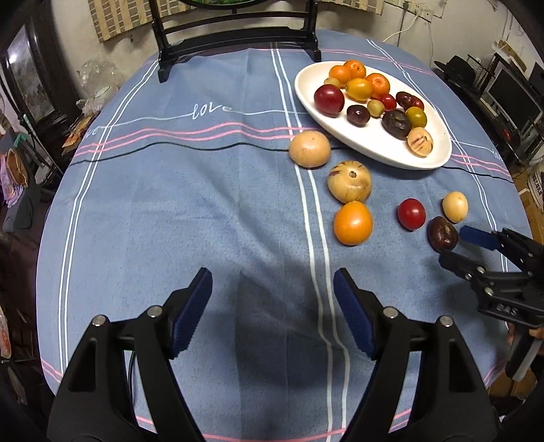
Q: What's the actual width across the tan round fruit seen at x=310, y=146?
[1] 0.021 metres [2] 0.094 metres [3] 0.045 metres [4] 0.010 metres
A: [3] 0.045 metres
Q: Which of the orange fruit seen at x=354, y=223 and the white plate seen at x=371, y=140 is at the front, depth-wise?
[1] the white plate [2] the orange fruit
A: [2] the orange fruit
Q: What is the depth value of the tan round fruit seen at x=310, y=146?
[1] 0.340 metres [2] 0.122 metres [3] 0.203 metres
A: [3] 0.203 metres
